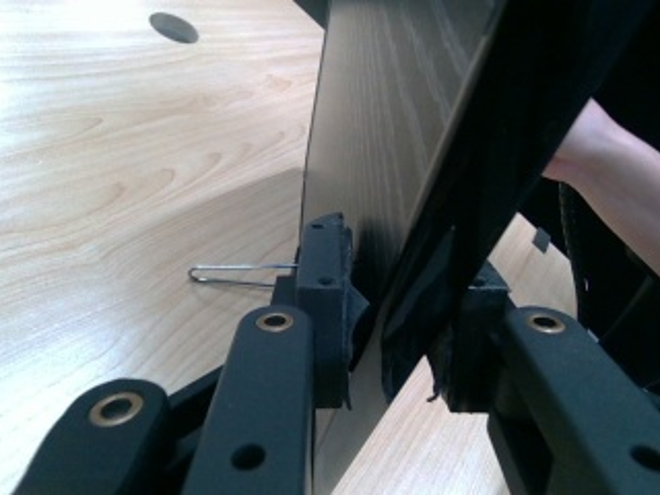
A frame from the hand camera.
which of the surface at column 91, row 64 and the surface at column 64, row 124 does the camera see from farther away
[a] the surface at column 91, row 64 [b] the surface at column 64, row 124
[a] the surface at column 91, row 64
How far apart are the surface at column 489, row 186 and the surface at column 108, row 133 in real space, point to point?
[a] 0.547m [b] 0.336m
[b] 0.336m
Please report the distance between the lens and the surface at column 489, row 186.
[a] 0.126m [b] 0.519m [c] 0.256m [d] 0.062m
[d] 0.062m
